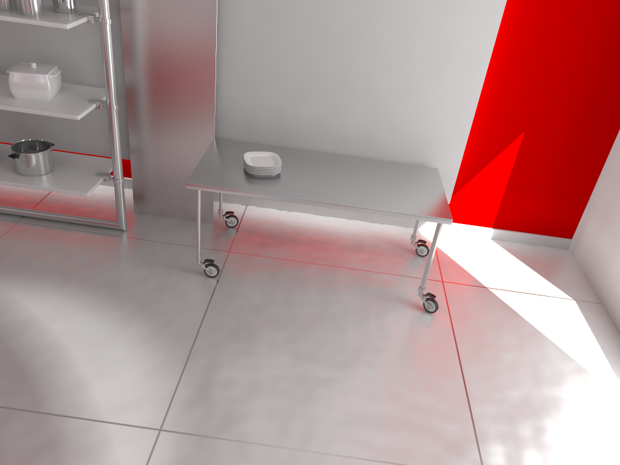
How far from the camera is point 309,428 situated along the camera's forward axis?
101 inches

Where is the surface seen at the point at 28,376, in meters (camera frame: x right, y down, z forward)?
(-1.39, 0.71, 2.64)

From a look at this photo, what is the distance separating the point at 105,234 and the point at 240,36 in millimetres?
1637

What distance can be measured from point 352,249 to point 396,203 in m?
0.87

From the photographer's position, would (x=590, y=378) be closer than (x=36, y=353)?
No

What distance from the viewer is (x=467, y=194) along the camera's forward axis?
13.6ft

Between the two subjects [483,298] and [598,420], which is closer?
[598,420]

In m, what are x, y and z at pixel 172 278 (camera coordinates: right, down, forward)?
(-0.88, 0.29, 3.43)

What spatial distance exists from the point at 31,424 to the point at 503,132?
3411mm

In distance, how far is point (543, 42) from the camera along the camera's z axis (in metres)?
3.53

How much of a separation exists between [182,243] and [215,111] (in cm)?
94

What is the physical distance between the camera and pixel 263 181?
3.21 metres

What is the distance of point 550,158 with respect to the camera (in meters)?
3.94

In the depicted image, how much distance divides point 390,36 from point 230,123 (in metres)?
1.20

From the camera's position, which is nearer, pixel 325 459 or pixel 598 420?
pixel 325 459

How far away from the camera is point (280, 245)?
3.89 m

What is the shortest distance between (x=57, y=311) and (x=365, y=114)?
7.37ft

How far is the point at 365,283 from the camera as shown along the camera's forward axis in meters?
3.61

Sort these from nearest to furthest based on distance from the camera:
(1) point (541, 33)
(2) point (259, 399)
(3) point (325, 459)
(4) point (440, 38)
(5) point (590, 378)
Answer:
(3) point (325, 459)
(2) point (259, 399)
(5) point (590, 378)
(4) point (440, 38)
(1) point (541, 33)

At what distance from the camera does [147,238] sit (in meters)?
3.77

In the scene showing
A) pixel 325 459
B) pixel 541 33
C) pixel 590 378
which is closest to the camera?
pixel 325 459

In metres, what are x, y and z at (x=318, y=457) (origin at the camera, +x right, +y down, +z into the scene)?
(0.04, 1.02, 2.44)

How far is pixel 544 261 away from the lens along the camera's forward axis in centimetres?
410
